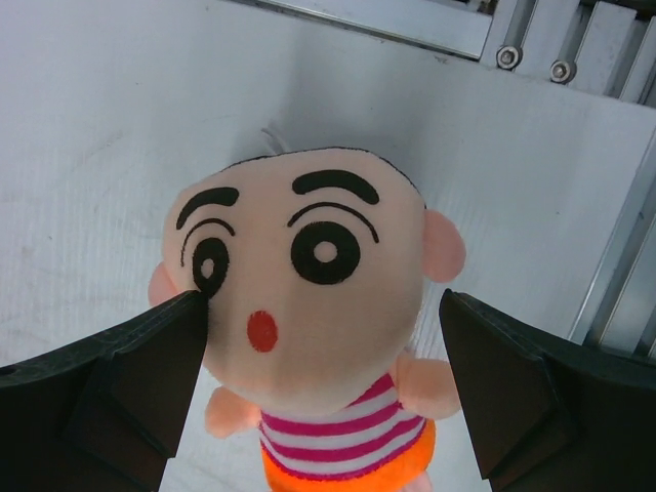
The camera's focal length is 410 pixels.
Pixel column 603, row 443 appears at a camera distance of 6.4 cm.
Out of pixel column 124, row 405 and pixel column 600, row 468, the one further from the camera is pixel column 124, row 405.
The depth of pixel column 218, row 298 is 13.7 cm.
